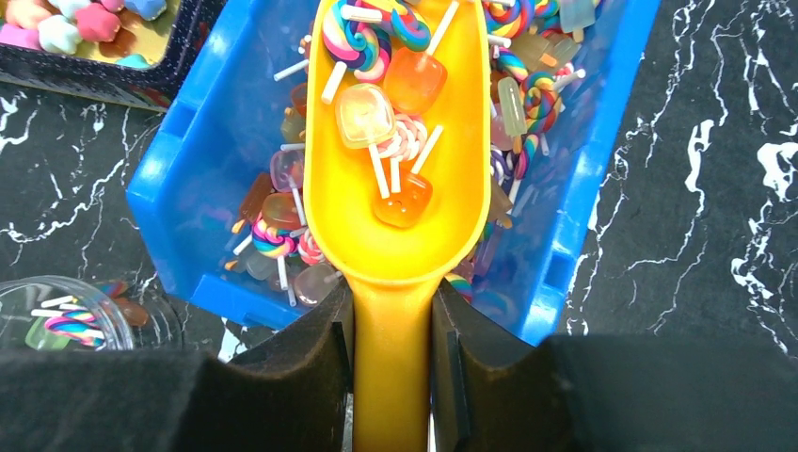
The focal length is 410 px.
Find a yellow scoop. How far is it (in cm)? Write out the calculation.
Pixel: (394, 261)
Edge pixels: (310, 226), (483, 226)
Apparent size = 483 − 310 = 173 px
Physical size ≈ 5.3 cm
Distance from the camera = focal length × physical size / apparent size = 410 × 5.3 / 173 = 12.6 cm
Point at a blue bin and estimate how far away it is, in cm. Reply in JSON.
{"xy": [217, 140], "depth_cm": 16.1}
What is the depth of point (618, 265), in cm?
25.4
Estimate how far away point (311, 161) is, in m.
0.13
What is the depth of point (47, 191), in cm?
24.8
